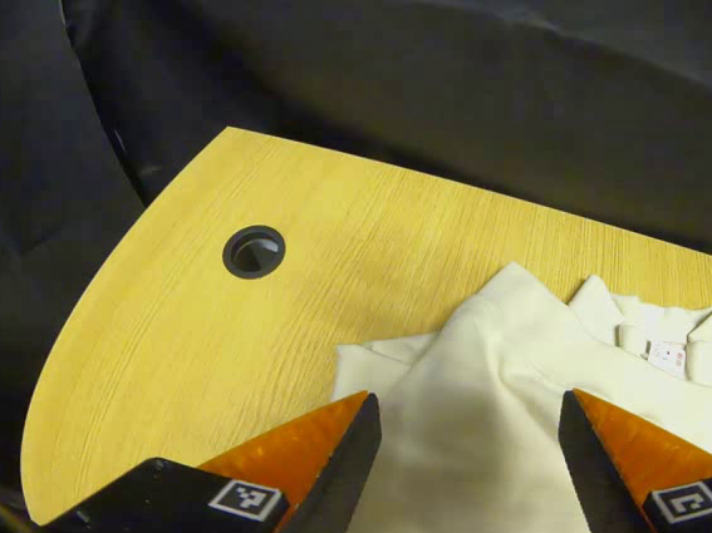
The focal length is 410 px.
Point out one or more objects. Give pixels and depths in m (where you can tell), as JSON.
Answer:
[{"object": "cream sweatshirt", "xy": [484, 483]}, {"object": "wooden table", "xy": [182, 369], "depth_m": 0.285}, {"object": "neck label", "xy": [666, 355], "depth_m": 0.224}]

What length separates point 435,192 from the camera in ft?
1.139

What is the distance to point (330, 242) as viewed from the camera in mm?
333

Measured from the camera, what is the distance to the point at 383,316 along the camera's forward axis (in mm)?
290

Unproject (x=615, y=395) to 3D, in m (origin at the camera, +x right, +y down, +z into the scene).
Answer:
(0.168, 0.106, 0.218)

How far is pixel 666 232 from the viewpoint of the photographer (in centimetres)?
28.6

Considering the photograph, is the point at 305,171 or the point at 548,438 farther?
the point at 305,171

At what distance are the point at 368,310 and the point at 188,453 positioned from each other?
7.44 inches

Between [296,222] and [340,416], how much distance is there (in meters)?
0.248

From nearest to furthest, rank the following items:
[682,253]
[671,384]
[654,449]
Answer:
[654,449]
[671,384]
[682,253]

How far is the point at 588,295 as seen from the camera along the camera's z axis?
0.257 metres

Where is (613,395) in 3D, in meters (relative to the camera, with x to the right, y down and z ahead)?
(0.166, 0.106, 0.218)

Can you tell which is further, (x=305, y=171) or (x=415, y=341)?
(x=305, y=171)

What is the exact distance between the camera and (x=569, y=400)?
0.402 ft

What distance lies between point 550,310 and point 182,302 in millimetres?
290

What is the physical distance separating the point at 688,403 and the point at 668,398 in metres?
0.020

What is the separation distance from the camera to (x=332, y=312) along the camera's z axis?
297 mm

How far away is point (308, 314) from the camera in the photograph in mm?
299
